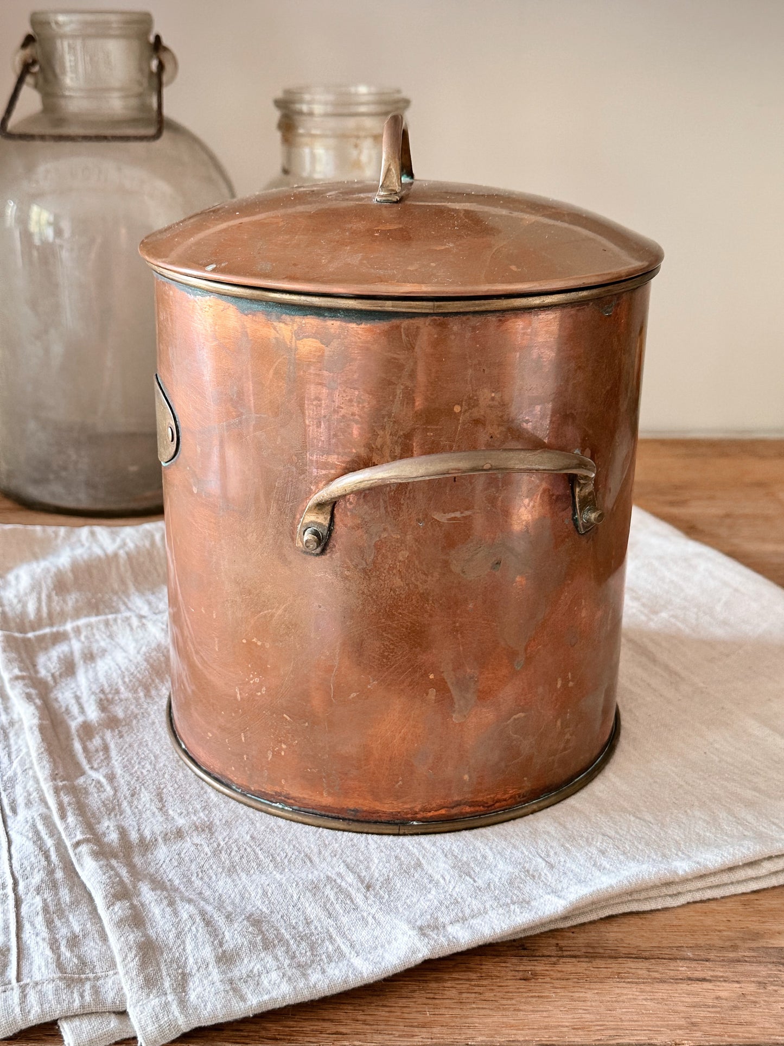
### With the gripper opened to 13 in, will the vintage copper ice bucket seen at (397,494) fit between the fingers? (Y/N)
Y.

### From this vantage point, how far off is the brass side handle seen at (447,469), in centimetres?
63.6 cm.

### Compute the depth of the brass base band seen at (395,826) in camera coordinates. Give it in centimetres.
70.8 cm.

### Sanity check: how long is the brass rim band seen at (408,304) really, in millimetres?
181 mm.

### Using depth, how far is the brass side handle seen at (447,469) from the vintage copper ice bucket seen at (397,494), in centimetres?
2.8 cm.

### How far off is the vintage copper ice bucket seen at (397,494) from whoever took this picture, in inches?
25.8 in.

